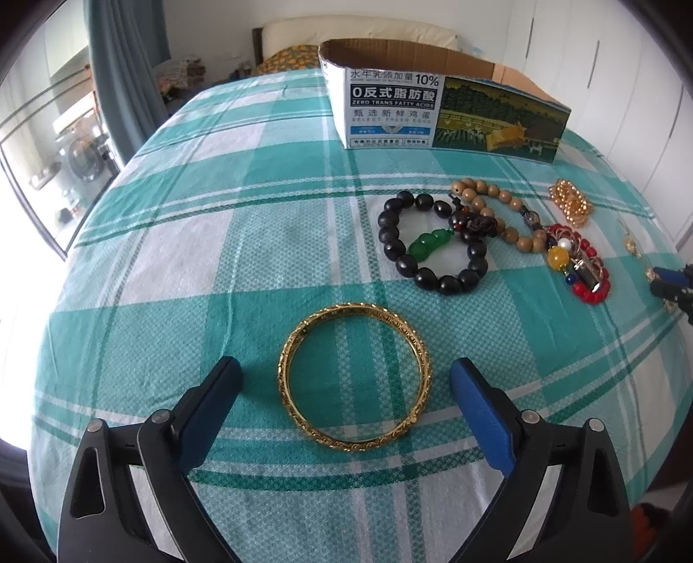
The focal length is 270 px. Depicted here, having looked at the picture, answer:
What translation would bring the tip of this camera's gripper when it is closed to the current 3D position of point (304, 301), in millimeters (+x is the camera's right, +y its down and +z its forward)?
(-20, -27, 5)

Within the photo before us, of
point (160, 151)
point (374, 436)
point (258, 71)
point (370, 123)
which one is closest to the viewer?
point (374, 436)

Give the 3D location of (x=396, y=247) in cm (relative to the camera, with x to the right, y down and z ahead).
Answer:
(2.8, -2.2, 14.2)

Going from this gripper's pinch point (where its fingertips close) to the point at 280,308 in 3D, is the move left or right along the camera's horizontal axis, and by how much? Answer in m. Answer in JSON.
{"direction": "left", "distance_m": 0.032}

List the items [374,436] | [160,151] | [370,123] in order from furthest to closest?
1. [160,151]
2. [370,123]
3. [374,436]

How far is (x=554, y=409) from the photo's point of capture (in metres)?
0.096

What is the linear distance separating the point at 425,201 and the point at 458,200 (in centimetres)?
2.5

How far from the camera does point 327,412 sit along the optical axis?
10.4 centimetres

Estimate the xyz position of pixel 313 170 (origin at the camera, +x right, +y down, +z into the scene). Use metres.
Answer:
(-0.025, -0.095, 0.205)

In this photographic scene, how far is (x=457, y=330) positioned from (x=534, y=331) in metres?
0.051

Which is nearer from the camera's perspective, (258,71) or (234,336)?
(234,336)

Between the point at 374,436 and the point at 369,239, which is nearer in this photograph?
the point at 374,436

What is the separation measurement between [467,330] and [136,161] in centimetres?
42.4

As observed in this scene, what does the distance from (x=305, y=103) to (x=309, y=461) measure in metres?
0.403

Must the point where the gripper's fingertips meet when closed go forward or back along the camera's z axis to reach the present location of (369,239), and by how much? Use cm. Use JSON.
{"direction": "forward", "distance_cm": 2.9}

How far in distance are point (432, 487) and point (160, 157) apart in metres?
0.400

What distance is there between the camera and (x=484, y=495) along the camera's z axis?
78mm

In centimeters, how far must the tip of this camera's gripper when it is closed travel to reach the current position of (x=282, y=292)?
4.6

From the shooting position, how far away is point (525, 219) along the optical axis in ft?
0.549

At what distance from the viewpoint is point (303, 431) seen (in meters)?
0.096

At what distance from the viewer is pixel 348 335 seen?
12.4 centimetres

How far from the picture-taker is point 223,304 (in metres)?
0.134

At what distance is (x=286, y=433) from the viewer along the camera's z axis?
9.8cm

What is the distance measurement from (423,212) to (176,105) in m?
2.207

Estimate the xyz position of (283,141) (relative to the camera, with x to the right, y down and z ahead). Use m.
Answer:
(-0.062, -0.147, 0.239)

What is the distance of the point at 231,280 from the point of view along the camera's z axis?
0.143 meters

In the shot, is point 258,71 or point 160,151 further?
point 258,71
